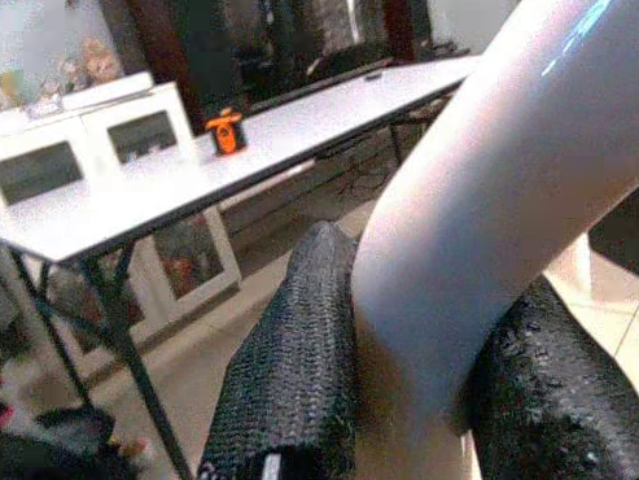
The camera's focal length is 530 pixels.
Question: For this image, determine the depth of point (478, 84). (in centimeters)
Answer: Maybe 6.1 centimeters.

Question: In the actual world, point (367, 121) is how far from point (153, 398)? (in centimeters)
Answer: Approximately 69.5 centimeters.

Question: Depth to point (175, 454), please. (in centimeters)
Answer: Its depth is about 94.8 centimeters.

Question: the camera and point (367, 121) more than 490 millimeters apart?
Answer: yes

